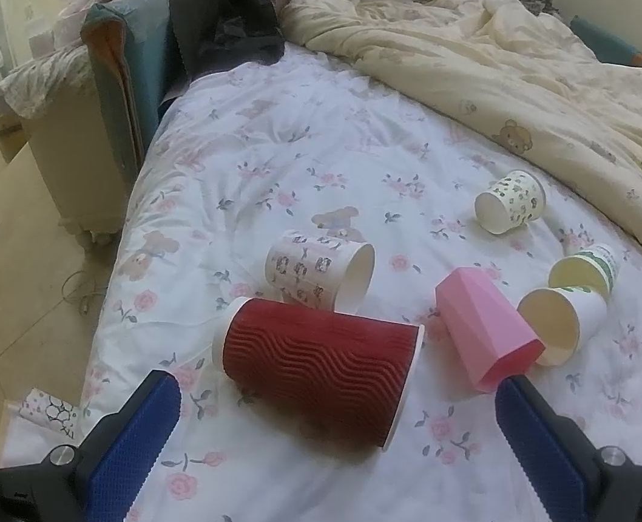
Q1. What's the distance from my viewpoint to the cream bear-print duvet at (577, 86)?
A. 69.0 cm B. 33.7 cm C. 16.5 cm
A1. A.

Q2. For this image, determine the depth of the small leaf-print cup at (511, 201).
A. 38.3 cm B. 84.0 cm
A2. A.

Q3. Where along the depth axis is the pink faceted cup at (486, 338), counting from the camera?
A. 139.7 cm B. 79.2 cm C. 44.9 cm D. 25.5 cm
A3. D.

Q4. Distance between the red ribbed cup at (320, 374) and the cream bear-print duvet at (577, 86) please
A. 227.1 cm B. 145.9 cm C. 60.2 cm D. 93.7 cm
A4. D.

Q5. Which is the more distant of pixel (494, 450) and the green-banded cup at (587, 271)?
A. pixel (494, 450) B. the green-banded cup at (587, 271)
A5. B.

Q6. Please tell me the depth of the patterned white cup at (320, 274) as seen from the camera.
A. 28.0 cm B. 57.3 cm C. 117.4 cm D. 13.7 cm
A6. A.

